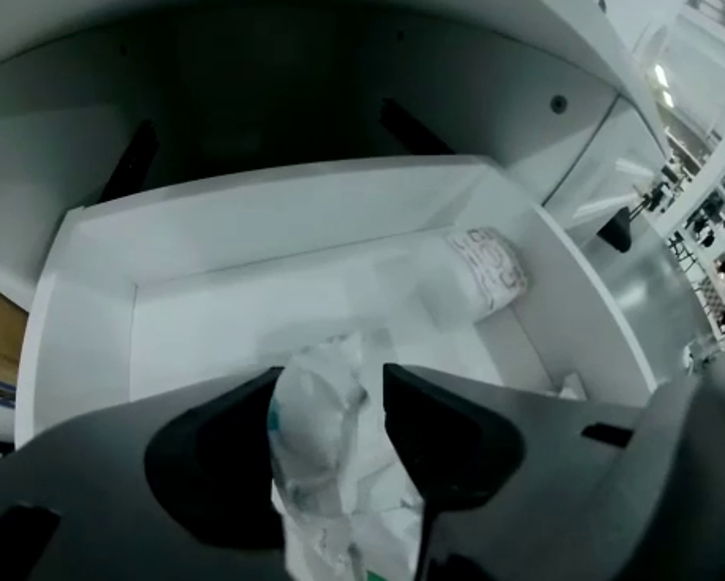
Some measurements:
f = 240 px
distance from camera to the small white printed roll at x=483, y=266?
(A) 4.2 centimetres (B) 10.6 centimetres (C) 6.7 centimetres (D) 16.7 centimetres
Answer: (D) 16.7 centimetres
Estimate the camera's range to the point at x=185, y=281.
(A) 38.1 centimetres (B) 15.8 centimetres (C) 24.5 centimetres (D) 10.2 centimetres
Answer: (B) 15.8 centimetres
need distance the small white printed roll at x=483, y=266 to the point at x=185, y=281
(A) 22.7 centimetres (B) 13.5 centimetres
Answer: (A) 22.7 centimetres
